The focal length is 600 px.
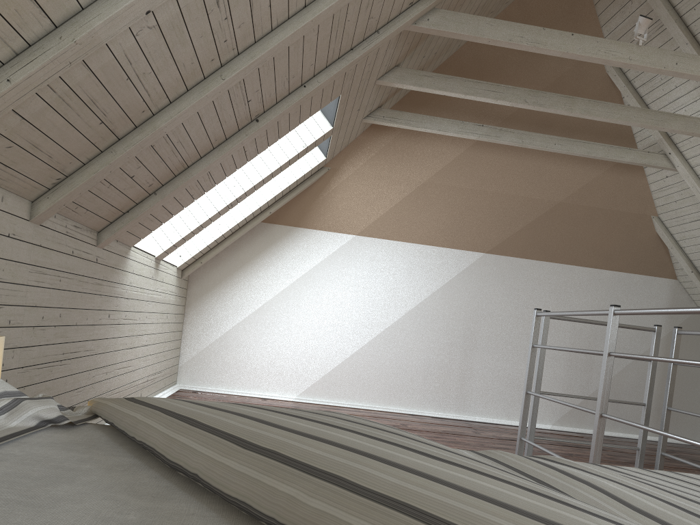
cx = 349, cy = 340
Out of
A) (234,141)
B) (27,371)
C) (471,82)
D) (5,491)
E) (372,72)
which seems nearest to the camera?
(5,491)

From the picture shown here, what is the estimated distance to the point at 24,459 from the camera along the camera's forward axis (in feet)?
1.84

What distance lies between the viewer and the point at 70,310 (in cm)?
213

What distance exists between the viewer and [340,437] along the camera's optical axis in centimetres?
52

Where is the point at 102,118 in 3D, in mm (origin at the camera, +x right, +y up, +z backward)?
(-648, 582, -1575)

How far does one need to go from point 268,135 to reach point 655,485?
2.38 meters

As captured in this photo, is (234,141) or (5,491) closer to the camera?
(5,491)

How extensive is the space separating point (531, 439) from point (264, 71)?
2.31m

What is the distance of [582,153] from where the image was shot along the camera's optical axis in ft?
12.5

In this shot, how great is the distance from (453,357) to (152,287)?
2341 mm

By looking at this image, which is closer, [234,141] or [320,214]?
[234,141]

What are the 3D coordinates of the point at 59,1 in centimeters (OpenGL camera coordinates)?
(-53, 62, -110)

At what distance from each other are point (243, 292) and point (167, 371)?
833 millimetres

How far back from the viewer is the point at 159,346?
3.69m

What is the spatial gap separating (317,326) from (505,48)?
2.23 meters

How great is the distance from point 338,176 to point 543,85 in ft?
4.78

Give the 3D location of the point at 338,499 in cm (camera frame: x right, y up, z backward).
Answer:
(-1, -10, -40)

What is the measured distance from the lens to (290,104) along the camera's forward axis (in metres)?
2.38

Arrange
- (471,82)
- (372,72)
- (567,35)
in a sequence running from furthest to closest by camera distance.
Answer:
(471,82)
(372,72)
(567,35)

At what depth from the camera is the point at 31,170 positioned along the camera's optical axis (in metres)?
1.57

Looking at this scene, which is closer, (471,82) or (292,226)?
(471,82)

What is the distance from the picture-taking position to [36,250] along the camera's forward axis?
5.90 feet

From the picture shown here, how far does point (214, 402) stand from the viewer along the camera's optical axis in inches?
28.1
